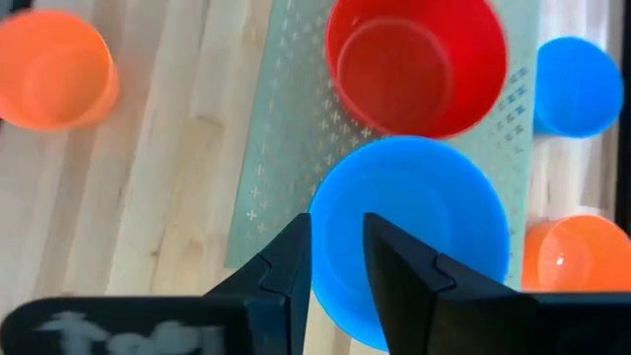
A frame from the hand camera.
which one closer to camera, pixel (315, 221) or pixel (474, 59)? Reply in plain English.
I'd say pixel (315, 221).
Which lies at a shorter distance from the camera: pixel (585, 22) or pixel (425, 309)? Reply in plain English.
Looks like pixel (425, 309).
So how far is pixel (244, 205) from pixel (18, 76)? I need it in meters. Round it. Reply in plain English.
~0.30 m
Say which is more distant from the camera: pixel (18, 76) or pixel (420, 326). Reply in plain English.
Pixel (18, 76) sits farther back.
